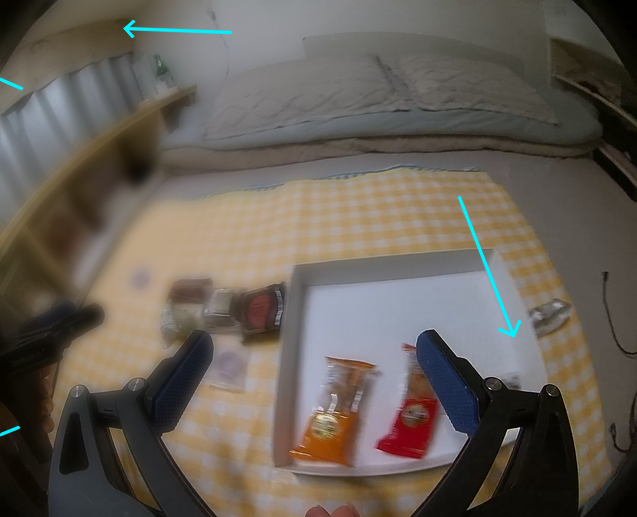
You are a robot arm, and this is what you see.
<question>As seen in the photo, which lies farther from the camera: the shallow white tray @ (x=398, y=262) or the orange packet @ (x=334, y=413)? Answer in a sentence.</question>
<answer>Of the shallow white tray @ (x=398, y=262) and the orange packet @ (x=334, y=413), the one with the larger depth is the shallow white tray.</answer>
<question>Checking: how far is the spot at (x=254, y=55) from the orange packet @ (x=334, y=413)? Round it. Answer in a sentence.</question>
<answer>The Euclidean distance from the spot at (x=254, y=55) to the orange packet @ (x=334, y=413) measures 48 inches.</answer>
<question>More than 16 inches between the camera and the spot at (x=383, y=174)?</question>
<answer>Yes.</answer>
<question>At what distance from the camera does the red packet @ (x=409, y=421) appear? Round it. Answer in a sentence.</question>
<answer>The distance from the camera to the red packet @ (x=409, y=421) is 8 inches.</answer>
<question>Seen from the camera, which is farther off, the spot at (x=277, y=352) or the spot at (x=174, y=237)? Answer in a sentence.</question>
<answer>Of the spot at (x=277, y=352) and the spot at (x=174, y=237), the more remote from the camera is the spot at (x=174, y=237).</answer>
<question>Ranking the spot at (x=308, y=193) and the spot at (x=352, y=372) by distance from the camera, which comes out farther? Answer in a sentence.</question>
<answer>Of the spot at (x=308, y=193) and the spot at (x=352, y=372), the more remote from the camera is the spot at (x=308, y=193).</answer>
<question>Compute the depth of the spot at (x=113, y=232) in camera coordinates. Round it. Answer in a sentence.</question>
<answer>In camera coordinates, the spot at (x=113, y=232) has a depth of 22 inches.</answer>
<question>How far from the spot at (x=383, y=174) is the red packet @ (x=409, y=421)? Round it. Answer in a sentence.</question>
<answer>The actual distance between the red packet @ (x=409, y=421) and the spot at (x=383, y=174) is close to 19 inches.</answer>
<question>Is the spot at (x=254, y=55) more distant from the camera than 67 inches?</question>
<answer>No.</answer>
